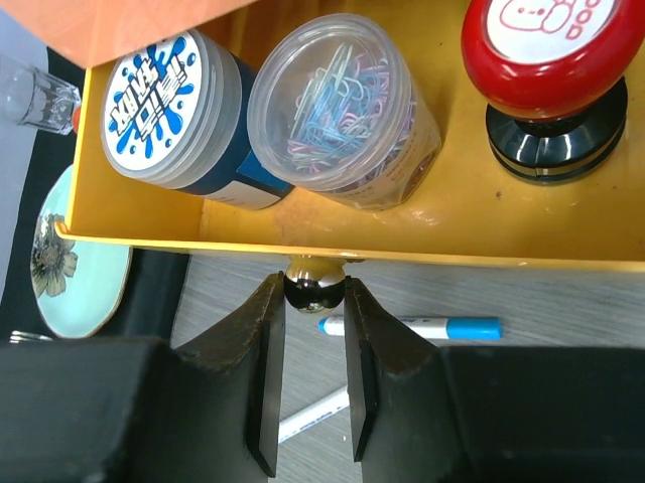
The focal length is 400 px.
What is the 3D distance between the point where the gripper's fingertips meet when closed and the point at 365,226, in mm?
42

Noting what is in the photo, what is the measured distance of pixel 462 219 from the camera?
156mm

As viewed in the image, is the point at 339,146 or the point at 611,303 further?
the point at 611,303

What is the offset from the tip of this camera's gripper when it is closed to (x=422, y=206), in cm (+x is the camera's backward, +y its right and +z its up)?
(-1.5, 4.4, 3.2)

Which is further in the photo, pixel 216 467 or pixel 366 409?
pixel 366 409

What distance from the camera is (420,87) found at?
0.17 m

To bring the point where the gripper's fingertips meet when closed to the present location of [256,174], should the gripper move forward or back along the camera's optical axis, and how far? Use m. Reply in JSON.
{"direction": "forward", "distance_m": 0.023}

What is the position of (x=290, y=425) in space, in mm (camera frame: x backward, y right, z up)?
(-294, -25, -138)

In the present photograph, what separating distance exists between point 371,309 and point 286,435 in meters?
0.23

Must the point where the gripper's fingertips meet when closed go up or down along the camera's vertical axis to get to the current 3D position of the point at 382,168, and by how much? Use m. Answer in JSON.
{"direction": "up", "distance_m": 0.042}

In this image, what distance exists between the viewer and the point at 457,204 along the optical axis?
158mm

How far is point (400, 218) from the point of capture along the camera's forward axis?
6.65 inches

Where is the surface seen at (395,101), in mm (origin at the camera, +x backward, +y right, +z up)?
(-126, 23, 45)

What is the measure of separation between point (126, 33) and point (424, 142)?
118mm

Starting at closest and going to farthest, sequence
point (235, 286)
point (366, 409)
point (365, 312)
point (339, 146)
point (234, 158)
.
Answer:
1. point (366, 409)
2. point (365, 312)
3. point (339, 146)
4. point (234, 158)
5. point (235, 286)

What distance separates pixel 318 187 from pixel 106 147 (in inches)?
3.69

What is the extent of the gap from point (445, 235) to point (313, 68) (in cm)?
8.2

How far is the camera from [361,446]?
0.330ft

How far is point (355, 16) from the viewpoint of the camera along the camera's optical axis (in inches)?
5.10

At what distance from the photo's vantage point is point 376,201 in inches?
6.09

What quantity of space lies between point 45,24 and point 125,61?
28 mm

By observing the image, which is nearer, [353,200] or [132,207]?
[353,200]

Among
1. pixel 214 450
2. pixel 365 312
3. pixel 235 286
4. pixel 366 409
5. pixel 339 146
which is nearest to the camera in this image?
pixel 214 450

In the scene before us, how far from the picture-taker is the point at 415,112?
13.3 cm

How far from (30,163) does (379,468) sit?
24.67 inches

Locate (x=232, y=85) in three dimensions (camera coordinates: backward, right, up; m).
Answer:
(-0.147, -0.034, 0.058)

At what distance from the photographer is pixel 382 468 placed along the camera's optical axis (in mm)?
77
